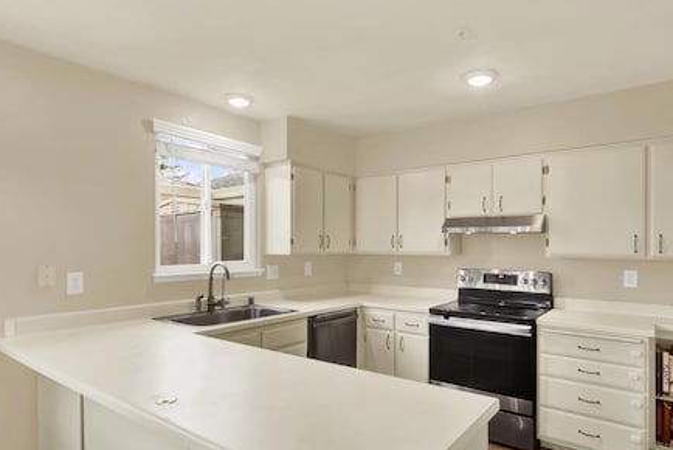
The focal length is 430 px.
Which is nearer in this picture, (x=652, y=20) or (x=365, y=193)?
(x=652, y=20)

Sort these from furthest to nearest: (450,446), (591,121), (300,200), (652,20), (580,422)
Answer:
(300,200)
(591,121)
(580,422)
(652,20)
(450,446)

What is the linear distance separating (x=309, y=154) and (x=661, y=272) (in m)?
2.78

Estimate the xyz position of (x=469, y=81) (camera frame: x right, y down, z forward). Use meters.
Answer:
(0.85, -0.90, 2.75)

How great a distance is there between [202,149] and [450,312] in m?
2.19

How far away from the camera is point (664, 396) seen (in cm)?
248

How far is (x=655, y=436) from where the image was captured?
8.25 ft

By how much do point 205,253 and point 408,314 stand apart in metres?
1.66

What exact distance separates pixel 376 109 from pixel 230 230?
151 cm

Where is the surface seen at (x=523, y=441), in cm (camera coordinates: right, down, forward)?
(124, 143, 271)

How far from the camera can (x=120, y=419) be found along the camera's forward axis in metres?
1.64

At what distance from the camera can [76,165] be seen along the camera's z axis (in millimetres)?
2547

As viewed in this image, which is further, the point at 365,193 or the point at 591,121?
the point at 365,193

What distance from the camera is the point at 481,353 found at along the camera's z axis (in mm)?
2913

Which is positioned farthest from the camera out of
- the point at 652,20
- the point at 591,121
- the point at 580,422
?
the point at 591,121

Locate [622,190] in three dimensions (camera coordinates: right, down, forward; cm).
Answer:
(192, -23, 282)

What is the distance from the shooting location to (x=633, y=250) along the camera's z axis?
275 centimetres

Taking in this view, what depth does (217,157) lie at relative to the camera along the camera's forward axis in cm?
337

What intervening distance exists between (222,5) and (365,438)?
6.06 ft

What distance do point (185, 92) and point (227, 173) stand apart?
0.71 meters

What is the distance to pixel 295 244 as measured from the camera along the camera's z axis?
3542mm

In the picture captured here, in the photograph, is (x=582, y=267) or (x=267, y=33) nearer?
(x=267, y=33)

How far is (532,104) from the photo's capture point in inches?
128
